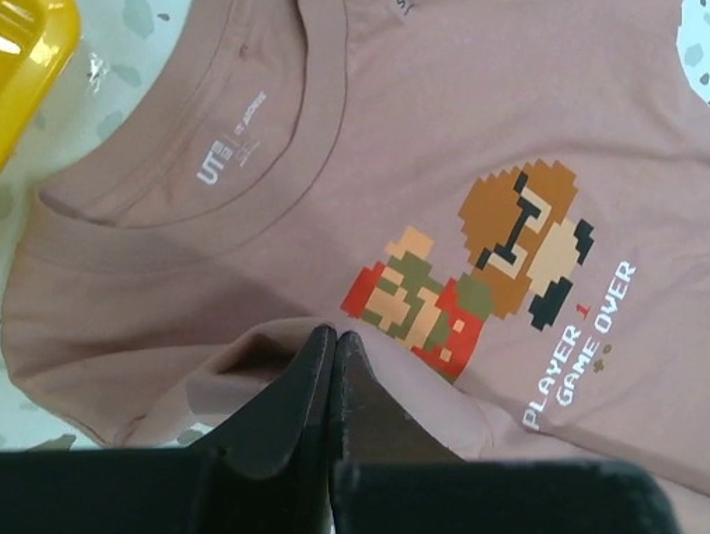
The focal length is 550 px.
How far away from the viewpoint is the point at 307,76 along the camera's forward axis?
280 mm

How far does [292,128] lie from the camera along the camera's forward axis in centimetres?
28.3

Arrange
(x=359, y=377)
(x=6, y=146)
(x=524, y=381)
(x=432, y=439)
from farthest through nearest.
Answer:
(x=524, y=381) > (x=6, y=146) > (x=359, y=377) > (x=432, y=439)

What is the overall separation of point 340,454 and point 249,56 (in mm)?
237

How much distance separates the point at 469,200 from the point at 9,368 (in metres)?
0.257

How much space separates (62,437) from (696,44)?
480 millimetres

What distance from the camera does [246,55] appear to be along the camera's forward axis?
0.874 feet

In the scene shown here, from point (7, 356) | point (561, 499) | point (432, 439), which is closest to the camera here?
point (561, 499)

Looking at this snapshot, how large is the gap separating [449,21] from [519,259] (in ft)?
0.506

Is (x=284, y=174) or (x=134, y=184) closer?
(x=134, y=184)

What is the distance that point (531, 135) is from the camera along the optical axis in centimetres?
34.3

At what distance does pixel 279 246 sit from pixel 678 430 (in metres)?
0.393

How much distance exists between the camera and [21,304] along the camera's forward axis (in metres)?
0.249

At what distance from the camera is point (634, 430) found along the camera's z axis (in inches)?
17.33

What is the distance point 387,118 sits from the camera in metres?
0.302

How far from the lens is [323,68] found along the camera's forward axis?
0.926 feet

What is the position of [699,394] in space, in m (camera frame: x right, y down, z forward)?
(0.300, 0.110, 0.468)

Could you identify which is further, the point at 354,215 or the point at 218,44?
the point at 354,215

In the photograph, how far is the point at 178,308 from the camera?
10.91 inches

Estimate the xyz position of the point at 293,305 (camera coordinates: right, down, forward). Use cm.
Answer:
(-3.3, 2.1, 30.1)

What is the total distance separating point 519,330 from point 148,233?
0.797 feet

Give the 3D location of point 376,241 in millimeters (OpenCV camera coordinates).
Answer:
(13, -15, 314)

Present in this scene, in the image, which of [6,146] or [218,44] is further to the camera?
[218,44]
